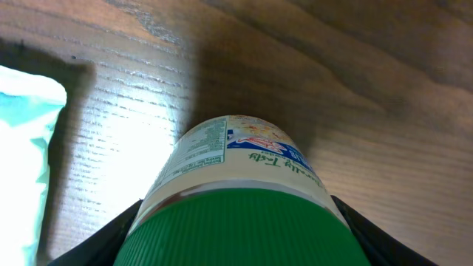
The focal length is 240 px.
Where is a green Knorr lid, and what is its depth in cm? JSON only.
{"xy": [235, 226], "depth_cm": 5.0}
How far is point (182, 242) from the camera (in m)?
0.048
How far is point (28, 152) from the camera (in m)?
0.094
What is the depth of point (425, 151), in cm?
12.5
